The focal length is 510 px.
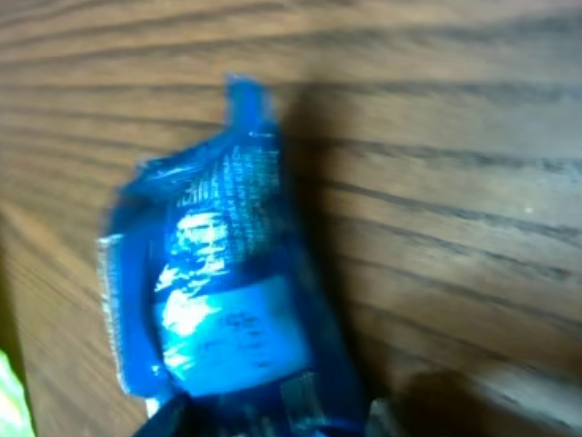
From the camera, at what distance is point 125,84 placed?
137 millimetres

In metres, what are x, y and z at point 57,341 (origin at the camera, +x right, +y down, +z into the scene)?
(-0.092, 0.048, 0.197)

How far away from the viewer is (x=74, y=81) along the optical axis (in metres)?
0.15

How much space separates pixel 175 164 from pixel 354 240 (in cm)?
3.7

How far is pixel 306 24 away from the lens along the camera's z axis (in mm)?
98

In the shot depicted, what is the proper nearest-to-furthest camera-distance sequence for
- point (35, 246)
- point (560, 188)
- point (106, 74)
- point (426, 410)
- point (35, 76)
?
point (560, 188), point (426, 410), point (106, 74), point (35, 76), point (35, 246)

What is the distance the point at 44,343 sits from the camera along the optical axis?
20.5cm

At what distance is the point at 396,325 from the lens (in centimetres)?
9.7

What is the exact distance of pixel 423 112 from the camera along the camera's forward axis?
8.7 centimetres

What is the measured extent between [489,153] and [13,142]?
17.2 centimetres

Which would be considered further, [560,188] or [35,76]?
[35,76]

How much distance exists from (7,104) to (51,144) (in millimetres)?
32

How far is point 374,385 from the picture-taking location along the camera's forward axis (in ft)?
0.34

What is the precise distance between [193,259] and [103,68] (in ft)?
0.27

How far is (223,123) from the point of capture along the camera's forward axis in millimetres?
116

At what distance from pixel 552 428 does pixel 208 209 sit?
6.7cm

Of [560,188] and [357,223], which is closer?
[560,188]

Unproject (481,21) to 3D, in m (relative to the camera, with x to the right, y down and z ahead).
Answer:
(0.029, -0.030, 0.078)

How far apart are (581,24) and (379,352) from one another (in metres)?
0.07

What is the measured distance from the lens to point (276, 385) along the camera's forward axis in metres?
0.09

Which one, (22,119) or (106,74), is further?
(22,119)

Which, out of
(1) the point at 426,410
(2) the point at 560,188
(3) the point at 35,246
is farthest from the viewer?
(3) the point at 35,246

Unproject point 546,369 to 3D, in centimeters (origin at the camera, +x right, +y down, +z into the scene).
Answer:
(4.1, 2.4, 8.1)
